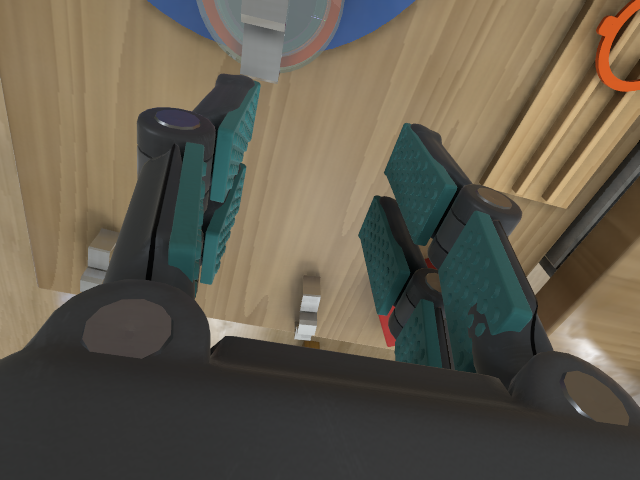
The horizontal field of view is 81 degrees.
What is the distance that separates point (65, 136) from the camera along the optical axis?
272 millimetres

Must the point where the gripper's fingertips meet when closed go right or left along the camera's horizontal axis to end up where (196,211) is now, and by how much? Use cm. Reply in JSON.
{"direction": "left", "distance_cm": 1.8}

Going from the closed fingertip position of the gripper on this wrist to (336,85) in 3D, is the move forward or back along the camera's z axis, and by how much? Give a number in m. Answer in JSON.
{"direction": "forward", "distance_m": 0.129}

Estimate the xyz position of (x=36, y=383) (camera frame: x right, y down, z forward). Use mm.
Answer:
(-23, 11, 30)

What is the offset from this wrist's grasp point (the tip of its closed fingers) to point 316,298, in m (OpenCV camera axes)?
(-0.002, 0.070, 0.213)

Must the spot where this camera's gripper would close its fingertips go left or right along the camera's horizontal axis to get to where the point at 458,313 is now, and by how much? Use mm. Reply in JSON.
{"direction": "right", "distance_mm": 30}

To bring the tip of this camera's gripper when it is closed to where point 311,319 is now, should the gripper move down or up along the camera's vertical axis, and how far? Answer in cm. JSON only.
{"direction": "down", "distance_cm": 9.0}

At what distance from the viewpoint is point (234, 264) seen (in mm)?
347

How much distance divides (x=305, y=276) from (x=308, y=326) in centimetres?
4.6

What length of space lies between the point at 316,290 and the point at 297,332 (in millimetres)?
44

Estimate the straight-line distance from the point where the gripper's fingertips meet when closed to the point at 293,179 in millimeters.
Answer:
174

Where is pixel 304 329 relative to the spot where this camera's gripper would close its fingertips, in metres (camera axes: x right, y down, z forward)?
(-0.013, 0.099, 0.218)

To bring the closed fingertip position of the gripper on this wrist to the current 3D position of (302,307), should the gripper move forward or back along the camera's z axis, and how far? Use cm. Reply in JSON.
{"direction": "forward", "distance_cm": 22.0}

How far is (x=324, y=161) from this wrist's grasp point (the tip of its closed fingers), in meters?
0.167

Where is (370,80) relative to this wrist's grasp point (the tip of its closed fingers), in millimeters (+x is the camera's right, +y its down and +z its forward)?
(35, -91, 128)

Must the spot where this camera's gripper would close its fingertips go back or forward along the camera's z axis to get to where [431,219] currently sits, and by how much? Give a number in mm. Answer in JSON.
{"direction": "back", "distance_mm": 26}

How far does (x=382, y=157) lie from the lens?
0.948 ft

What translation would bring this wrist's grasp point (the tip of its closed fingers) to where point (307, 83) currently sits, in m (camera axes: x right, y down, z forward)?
(-0.007, -0.089, 0.127)

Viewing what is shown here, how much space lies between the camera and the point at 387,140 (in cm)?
28.1
